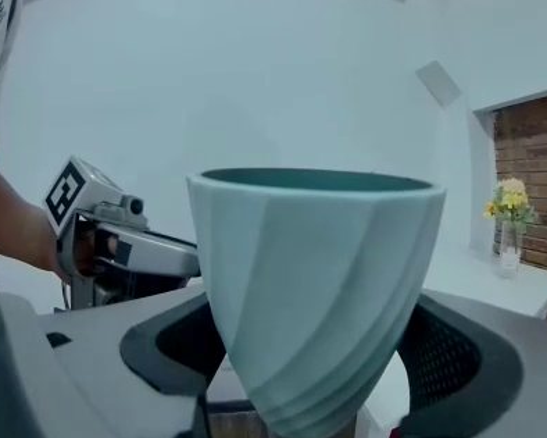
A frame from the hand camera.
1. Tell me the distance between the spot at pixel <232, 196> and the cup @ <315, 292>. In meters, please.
Looks like 0.034m.
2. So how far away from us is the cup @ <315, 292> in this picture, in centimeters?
Estimated at 5.8cm.
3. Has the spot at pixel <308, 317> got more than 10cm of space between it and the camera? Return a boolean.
False
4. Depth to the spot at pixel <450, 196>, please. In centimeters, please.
Roughly 72.3cm.
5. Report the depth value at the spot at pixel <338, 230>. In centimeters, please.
5.0cm or so.
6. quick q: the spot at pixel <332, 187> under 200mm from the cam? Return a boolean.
True
